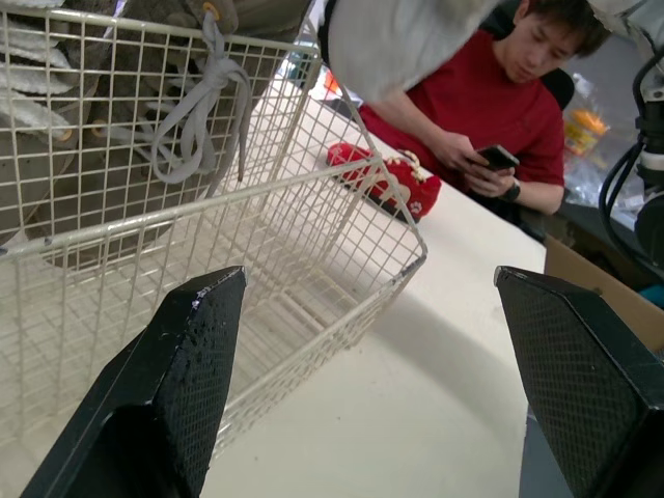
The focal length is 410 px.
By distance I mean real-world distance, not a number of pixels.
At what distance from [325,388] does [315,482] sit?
6.6cm

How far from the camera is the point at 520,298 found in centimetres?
9.0

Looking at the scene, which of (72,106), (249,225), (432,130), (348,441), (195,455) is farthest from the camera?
(432,130)

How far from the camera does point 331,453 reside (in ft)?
0.844

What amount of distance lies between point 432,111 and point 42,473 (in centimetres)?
111.5

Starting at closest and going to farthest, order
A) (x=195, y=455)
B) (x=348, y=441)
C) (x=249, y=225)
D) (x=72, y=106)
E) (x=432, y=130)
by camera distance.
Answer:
(x=195, y=455) → (x=72, y=106) → (x=348, y=441) → (x=249, y=225) → (x=432, y=130)

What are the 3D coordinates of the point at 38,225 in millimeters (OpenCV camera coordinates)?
(-151, -13, 207)

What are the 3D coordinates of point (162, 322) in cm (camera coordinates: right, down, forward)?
(-2.9, 1.2, 6.9)

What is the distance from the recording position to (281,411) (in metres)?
0.265

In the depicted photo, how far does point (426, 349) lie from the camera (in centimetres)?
37.2

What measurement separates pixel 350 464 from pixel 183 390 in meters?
0.226

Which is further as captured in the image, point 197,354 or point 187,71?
point 187,71

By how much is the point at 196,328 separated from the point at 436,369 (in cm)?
32.1

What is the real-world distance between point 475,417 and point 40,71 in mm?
355

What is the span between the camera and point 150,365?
0.061m

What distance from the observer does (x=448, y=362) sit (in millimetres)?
370

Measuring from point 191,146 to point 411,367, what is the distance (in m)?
0.247

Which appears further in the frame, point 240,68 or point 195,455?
point 240,68

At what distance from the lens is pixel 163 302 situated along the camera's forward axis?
7.4 cm

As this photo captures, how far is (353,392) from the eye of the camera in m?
0.302

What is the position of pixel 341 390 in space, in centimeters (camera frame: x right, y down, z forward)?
(0.6, 10.1, 29.9)

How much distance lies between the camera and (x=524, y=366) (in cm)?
8.8

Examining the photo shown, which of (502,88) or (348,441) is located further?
(502,88)
